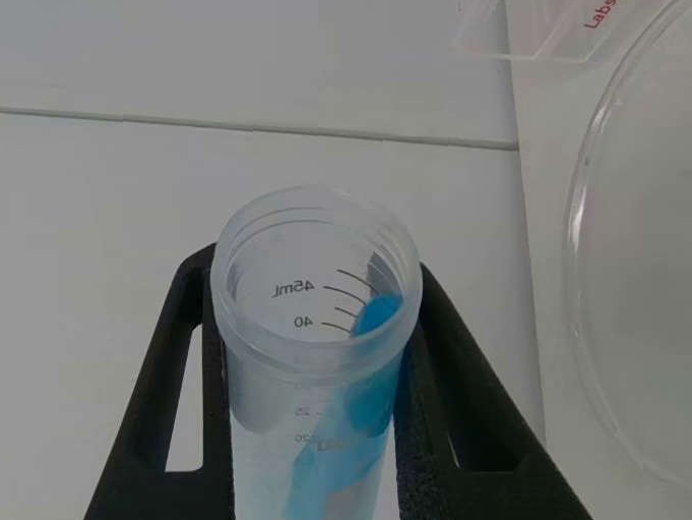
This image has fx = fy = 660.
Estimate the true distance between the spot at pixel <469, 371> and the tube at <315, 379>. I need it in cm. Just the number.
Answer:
2.2
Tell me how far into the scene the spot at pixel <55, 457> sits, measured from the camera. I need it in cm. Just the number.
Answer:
31.5
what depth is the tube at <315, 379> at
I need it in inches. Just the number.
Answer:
3.9
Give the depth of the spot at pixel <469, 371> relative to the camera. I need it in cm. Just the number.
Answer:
9.7
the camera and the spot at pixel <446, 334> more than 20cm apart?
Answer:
no
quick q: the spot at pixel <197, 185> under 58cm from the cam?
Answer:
yes
